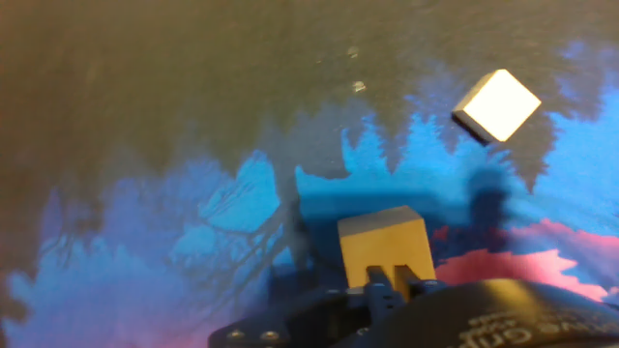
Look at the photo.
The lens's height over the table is 0.289 m.
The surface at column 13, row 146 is 0.000 m above the table.
